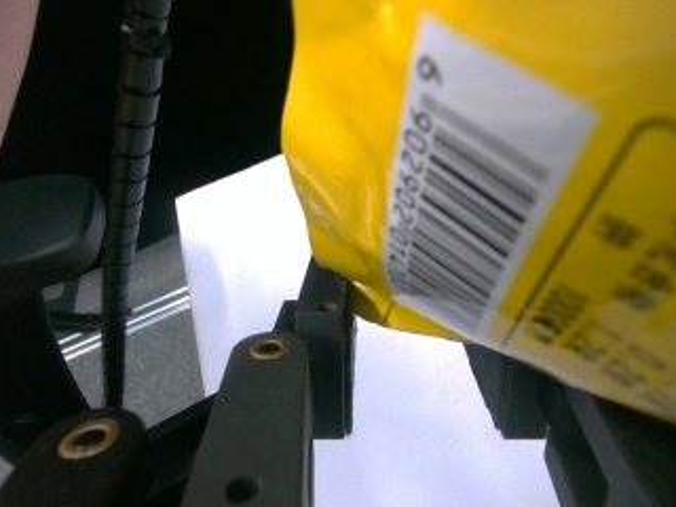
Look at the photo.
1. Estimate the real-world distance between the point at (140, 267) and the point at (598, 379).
Best guess: 151.3 centimeters.
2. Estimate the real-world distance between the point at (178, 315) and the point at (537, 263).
Best guess: 129.1 centimeters.
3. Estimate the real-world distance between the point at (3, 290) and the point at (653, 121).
Best guess: 25.9 centimeters.
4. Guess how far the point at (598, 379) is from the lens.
Around 5.6 centimeters.
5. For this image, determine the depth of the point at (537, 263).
Estimated at 5.0 centimeters.
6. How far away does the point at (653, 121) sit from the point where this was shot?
The camera is 3.5 centimeters from the point at (653, 121).
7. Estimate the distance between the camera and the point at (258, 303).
The point at (258, 303) sits about 28.6 centimeters away.
